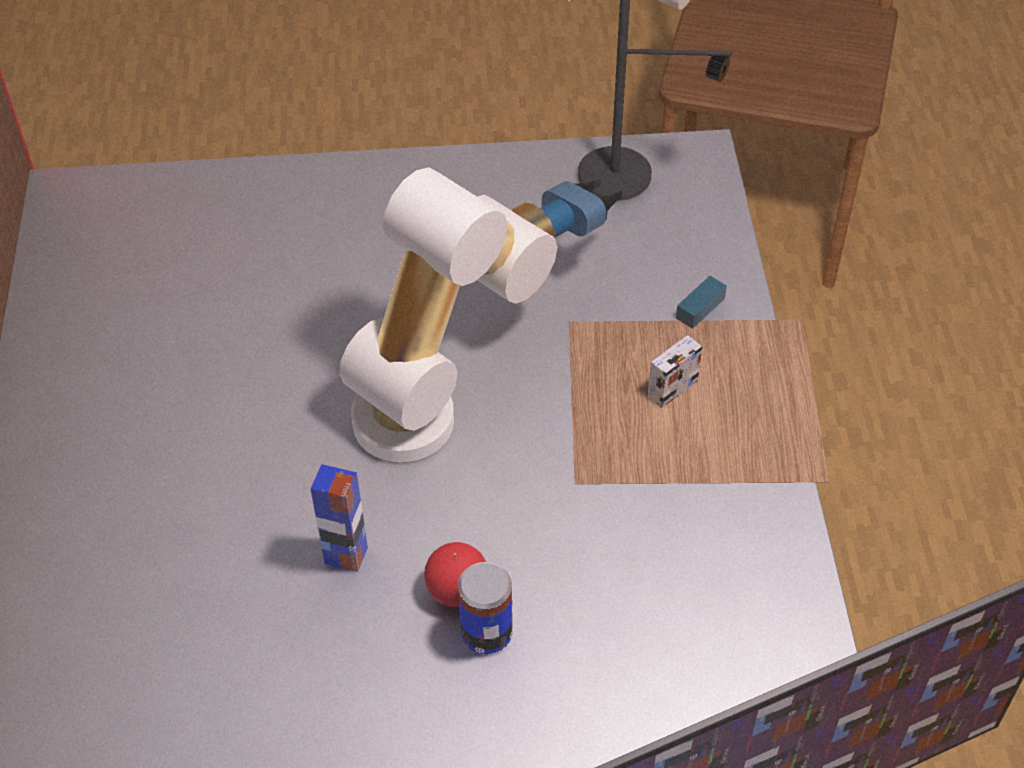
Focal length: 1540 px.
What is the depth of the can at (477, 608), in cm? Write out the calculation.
True size ≈ 6.2 cm
Edge pixels: (460, 609), (511, 607)
Size in pixels = √((511 - 460)² + (609 - 607)²) = 51 px
Depth = focal length · true size / size in pixels = 1540 · 6.2 / 51 = 187.2 cm
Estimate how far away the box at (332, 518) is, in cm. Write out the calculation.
True size ≈ 5.9 cm
Edge pixels: (316, 521), (362, 514)
Size in pixels = √((362 - 316)² + (521 - 514)²) = 47 px
Depth = focal length · true size / size in pixels = 1540 · 5.9 / 47 = 193.3 cm
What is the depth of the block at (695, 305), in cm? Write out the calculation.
True size ≈ 8.7 cm
Edge pixels: (681, 320), (721, 282)
Size in pixels = √((721 - 681)² + (320 - 282)²) = 55 px
Depth = focal length · true size / size in pixels = 1540 · 8.7 / 55 = 243.6 cm
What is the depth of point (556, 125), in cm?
369.1
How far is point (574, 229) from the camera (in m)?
2.246
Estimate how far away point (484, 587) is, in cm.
188.1
